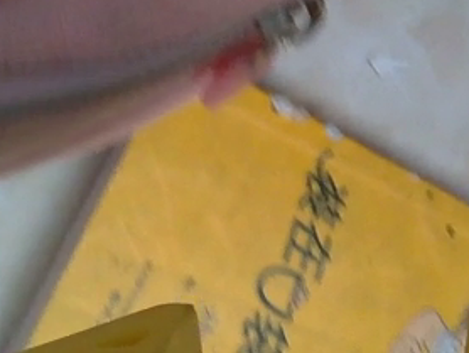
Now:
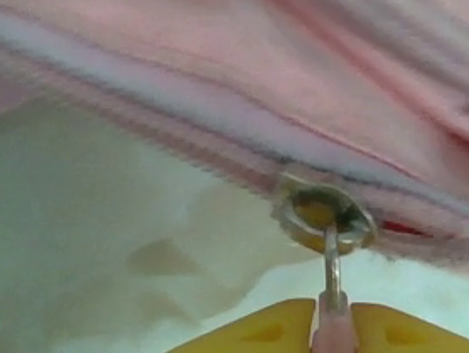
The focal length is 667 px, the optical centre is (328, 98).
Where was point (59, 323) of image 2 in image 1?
out of view
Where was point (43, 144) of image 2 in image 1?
out of view
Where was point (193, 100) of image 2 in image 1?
out of view
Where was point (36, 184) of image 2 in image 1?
out of view
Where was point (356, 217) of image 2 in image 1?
moved
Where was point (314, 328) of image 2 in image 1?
on the gripper
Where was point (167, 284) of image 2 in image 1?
out of view
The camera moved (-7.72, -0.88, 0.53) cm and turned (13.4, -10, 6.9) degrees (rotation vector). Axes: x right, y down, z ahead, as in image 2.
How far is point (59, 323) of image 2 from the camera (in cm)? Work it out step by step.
Match in image 1: out of view, so can't triangulate
Depth: about 13.3 cm
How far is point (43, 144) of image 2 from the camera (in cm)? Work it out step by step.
Match in image 1: out of view, so can't triangulate
Depth: about 13.7 cm
